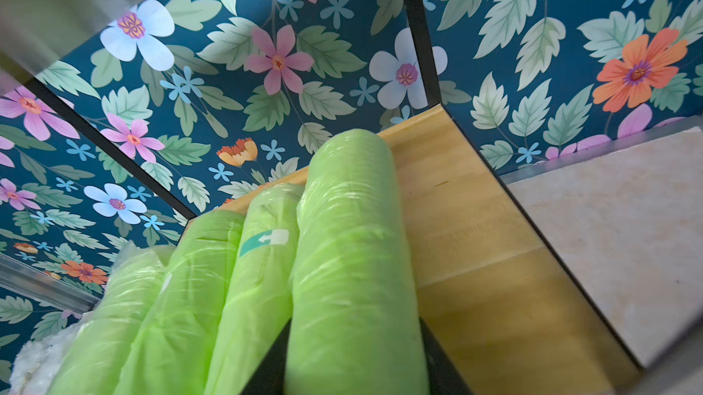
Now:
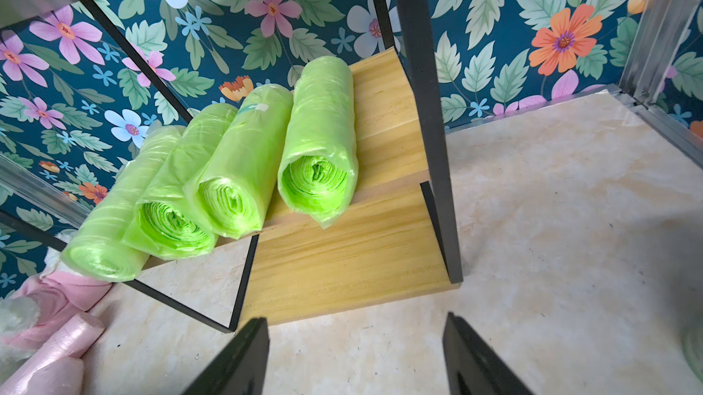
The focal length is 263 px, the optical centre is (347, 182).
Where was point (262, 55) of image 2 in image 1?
[267, 114]
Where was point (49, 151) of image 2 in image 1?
[23, 232]
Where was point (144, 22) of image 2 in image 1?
[123, 88]
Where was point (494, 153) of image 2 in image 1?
[566, 217]
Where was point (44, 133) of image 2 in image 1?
[16, 215]
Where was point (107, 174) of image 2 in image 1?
[92, 251]
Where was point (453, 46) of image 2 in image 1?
[500, 88]
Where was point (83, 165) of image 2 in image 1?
[64, 244]
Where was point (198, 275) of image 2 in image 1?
hidden
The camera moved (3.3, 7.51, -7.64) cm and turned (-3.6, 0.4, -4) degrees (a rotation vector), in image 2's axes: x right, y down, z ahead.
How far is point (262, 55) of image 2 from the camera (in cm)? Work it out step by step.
Same point in image 1: (267, 114)
Lens distortion: small, but non-square pixels can throw off triangulation
Depth ~ 41.0 cm
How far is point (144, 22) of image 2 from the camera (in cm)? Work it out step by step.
Same point in image 1: (123, 88)
Lens distortion: small, but non-square pixels can throw off triangulation
Depth ~ 38.4 cm
